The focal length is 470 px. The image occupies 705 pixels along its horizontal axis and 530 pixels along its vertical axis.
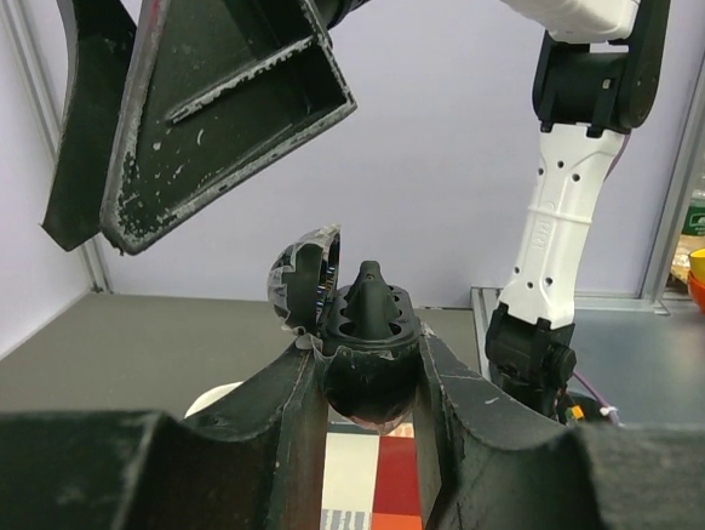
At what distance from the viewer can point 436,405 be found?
0.086 metres

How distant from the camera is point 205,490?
1.85 inches

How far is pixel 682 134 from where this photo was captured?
0.693m

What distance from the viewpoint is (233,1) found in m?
0.137

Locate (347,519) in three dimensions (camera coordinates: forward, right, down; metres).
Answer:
(0.453, -0.005, 0.247)

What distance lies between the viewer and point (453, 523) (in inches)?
2.53

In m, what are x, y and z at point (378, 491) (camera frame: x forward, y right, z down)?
(0.479, 0.027, 0.232)

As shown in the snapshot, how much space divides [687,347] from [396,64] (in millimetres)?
602

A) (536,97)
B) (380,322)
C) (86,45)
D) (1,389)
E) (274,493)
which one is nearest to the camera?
(274,493)

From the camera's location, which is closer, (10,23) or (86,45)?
(86,45)

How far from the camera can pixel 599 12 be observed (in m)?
0.348

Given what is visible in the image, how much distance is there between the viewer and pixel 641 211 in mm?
752

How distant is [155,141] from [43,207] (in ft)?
2.815

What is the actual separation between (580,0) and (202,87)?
1.034ft

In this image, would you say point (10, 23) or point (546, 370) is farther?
point (10, 23)

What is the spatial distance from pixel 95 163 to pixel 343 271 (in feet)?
2.281

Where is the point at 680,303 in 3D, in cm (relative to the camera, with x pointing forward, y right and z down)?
(78.4, 56.1, 6.6)

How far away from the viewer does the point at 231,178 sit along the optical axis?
0.138 m

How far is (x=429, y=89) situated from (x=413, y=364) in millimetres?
678

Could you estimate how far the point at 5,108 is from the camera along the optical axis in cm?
75.4

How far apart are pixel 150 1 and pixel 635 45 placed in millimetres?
397

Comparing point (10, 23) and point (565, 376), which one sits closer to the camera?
point (565, 376)

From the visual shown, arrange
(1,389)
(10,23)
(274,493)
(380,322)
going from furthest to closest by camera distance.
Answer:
(10,23) > (1,389) > (380,322) > (274,493)
